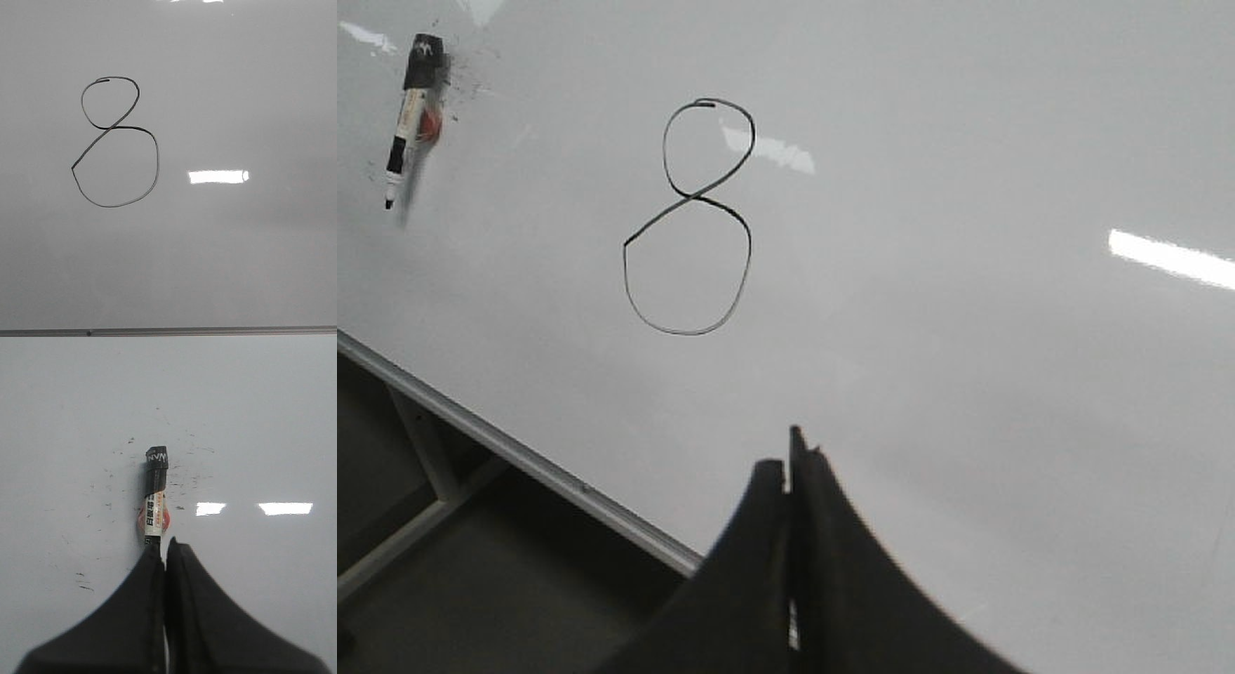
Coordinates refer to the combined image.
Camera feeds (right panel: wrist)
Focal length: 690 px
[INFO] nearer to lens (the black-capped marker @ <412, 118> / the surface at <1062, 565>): The surface at <1062, 565>
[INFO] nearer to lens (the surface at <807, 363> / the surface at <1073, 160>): The surface at <1073, 160>
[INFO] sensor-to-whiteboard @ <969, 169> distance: 37.0 centimetres
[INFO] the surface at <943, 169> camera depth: 37.7 centimetres
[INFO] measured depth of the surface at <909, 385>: 38.8 centimetres
